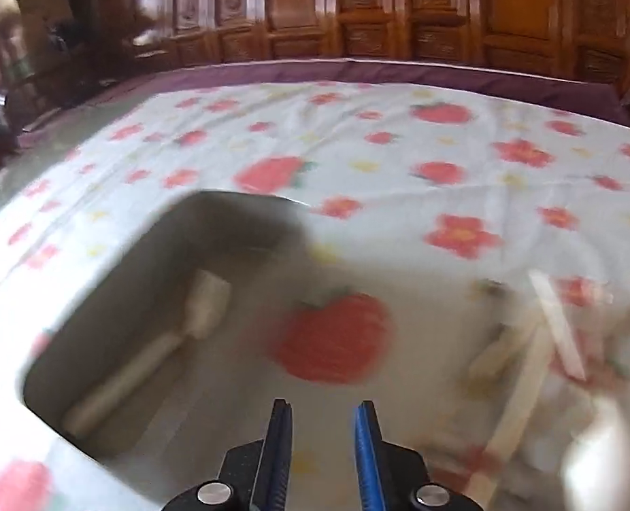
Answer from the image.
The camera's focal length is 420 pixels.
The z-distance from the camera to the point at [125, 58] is 1639 mm.
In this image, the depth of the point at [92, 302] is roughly 256 mm.
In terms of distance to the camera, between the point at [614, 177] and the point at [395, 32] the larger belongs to the point at [395, 32].
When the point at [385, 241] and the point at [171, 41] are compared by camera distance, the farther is the point at [171, 41].
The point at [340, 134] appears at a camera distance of 494 mm.
